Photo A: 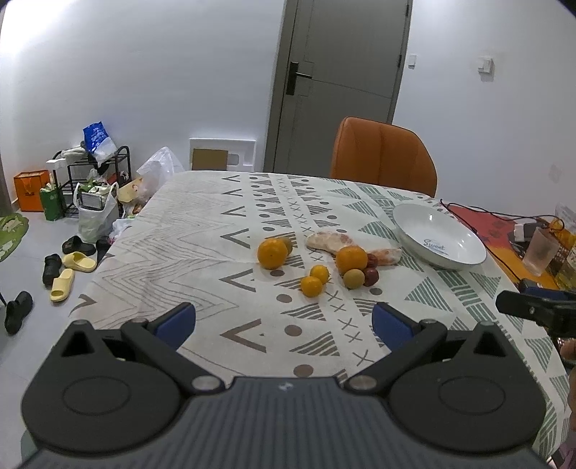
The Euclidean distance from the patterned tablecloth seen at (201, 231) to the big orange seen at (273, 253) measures 5 in.
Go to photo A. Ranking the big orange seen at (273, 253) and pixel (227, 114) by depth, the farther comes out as pixel (227, 114).
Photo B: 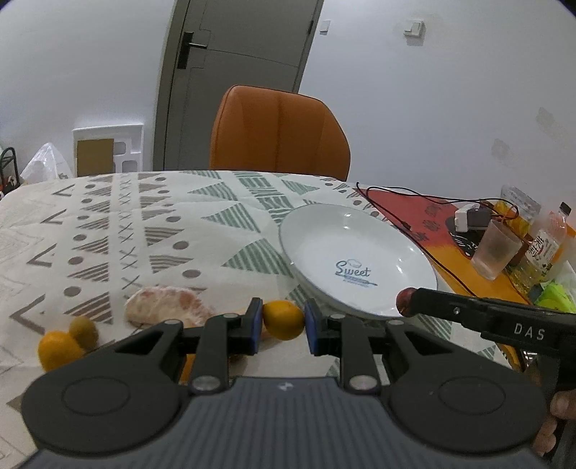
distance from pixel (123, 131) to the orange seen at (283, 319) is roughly 63 in
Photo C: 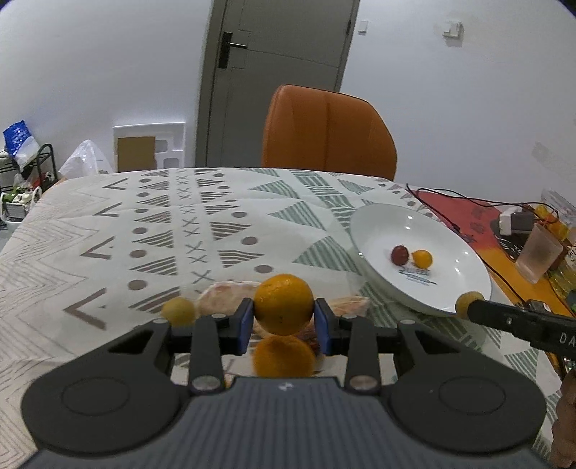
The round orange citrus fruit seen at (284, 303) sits 5 in from the camera.
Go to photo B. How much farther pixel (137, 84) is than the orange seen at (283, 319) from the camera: 40 in.
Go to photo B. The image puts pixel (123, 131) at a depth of 49 in.
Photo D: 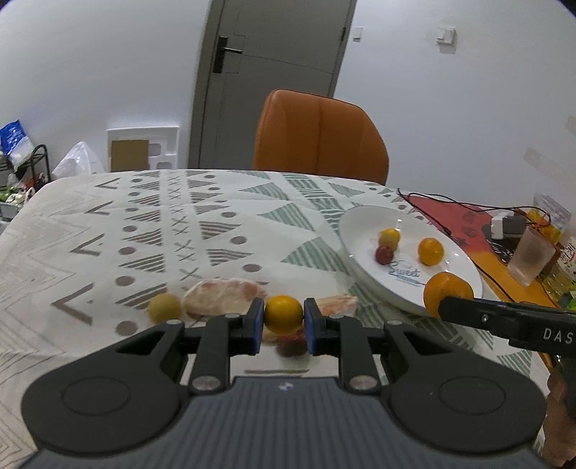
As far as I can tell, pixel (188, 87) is 51 in from the camera.
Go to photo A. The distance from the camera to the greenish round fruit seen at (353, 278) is 13 in.
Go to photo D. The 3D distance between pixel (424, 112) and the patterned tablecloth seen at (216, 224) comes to 43 in.
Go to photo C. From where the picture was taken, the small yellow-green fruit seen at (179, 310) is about 8 in away.
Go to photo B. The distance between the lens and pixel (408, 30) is 30 in.
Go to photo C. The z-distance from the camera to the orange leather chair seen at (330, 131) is 30 in.
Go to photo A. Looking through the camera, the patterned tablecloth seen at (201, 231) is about 15 in away.
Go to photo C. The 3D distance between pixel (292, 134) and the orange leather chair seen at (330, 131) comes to 6 in.
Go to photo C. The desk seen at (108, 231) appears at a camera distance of 11 in.
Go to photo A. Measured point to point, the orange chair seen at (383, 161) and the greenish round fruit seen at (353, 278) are 30 in apart.
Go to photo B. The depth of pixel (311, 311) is 5 in.
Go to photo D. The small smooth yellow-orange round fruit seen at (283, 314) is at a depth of 5 in.
